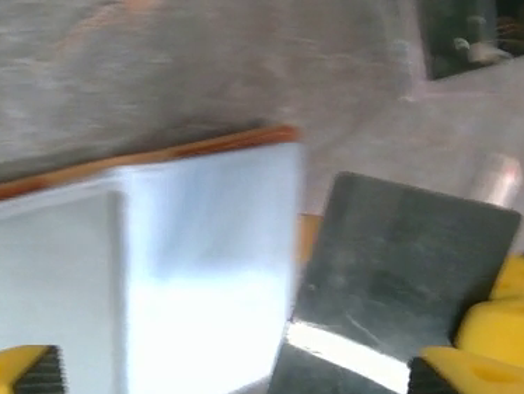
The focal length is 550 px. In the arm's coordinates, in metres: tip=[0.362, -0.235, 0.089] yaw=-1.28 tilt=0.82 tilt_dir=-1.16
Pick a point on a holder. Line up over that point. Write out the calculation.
Holder: pixel (66, 285)
Where the gripper would land: (30, 235)
Gap right in the image ≈ 0.007 m
Gap up in the image ≈ -0.018 m
Image right, in the arm's axes = (cos(yaw), sin(yaw)) = (cos(-1.28), sin(-1.28)) = (0.287, -0.958)
Image up, in the arm's axes = (-sin(yaw), cos(yaw)) = (0.958, 0.287)
Move = gap right × image right + gap up × image up = 0.007 × (0.287, -0.958) + (-0.018) × (0.958, 0.287) = (-0.015, -0.012) m
New position = tip + move = (0.362, -0.235) + (-0.015, -0.012) = (0.347, -0.247) m
Length of the move = √((-0.015)² + (-0.012)²) = 0.019 m
Lined up before moving (within 0.02 m)? 0.019 < 0.02, so yes
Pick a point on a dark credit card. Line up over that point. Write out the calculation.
Dark credit card: pixel (388, 313)
Where the gripper would land: (30, 235)
Gap right in the image ≈ 0.063 m
Gap up in the image ≈ -0.023 m
Image right, in the arm's axes = (cos(yaw), sin(yaw)) = (cos(-1.28), sin(-1.28)) = (0.287, -0.958)
Image up, in the arm's axes = (-sin(yaw), cos(yaw)) = (0.958, 0.287)
Move = gap right × image right + gap up × image up = 0.063 × (0.287, -0.958) + (-0.023) × (0.958, 0.287) = (-0.004, -0.067) m
New position = tip + move = (0.362, -0.235) + (-0.004, -0.067) = (0.358, -0.302) m
Length of the move = √((-0.004)² + (-0.067)²) = 0.067 m
Lined up before moving (within 0.02 m)? 0.067 ≥ 0.02, so no
